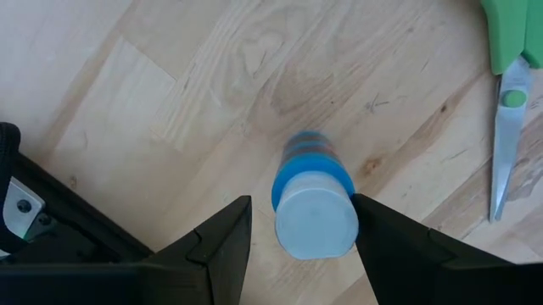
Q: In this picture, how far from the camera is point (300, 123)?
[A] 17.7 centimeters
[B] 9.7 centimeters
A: [A]
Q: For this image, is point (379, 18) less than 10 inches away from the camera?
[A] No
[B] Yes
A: [B]
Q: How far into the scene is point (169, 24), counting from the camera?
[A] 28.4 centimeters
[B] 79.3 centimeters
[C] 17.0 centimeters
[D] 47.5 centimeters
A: [C]
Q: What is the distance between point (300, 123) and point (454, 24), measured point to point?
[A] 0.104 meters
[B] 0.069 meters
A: [A]
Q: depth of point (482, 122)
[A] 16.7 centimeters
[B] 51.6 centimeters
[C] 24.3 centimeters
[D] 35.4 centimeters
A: [A]
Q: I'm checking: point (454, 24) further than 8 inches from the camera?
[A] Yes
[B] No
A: [B]
